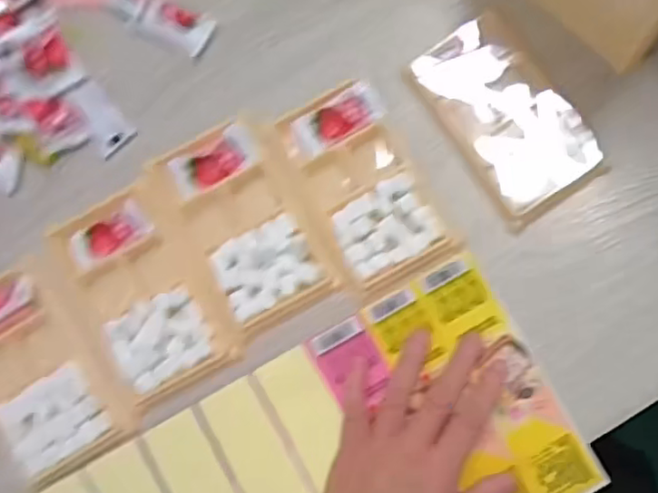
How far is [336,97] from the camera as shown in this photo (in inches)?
16.95

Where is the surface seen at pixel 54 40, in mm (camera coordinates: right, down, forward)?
(-180, -137, 478)

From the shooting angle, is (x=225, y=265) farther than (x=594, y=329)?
Yes

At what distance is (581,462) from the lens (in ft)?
1.182

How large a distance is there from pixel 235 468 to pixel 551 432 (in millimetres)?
199

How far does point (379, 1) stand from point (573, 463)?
0.339 m

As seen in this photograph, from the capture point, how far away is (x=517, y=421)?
37.4 centimetres

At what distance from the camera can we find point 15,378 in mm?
427

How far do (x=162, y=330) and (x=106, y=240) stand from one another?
0.070 meters

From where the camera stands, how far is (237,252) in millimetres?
421

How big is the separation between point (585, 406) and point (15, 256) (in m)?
0.386

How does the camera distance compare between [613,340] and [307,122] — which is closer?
[613,340]

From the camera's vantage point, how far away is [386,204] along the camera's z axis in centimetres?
41.1

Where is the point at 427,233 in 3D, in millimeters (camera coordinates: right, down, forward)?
(65, -8, 406)

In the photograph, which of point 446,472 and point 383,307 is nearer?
point 446,472

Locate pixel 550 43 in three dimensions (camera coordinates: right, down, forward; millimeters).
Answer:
(152, -138, 421)

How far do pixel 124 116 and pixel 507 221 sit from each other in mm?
268

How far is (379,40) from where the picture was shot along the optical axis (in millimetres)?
447

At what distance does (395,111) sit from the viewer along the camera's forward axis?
0.427 m

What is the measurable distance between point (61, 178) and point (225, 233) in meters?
0.119

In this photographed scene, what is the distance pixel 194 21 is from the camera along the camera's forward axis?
1.539 ft
